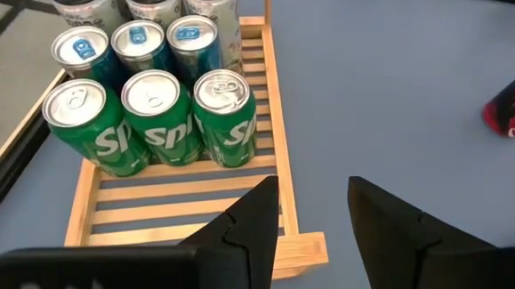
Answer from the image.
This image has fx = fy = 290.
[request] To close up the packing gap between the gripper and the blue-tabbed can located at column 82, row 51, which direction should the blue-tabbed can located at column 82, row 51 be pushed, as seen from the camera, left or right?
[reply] right
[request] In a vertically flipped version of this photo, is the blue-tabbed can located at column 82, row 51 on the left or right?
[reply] left
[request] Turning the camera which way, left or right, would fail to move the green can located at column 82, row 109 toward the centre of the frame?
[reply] right
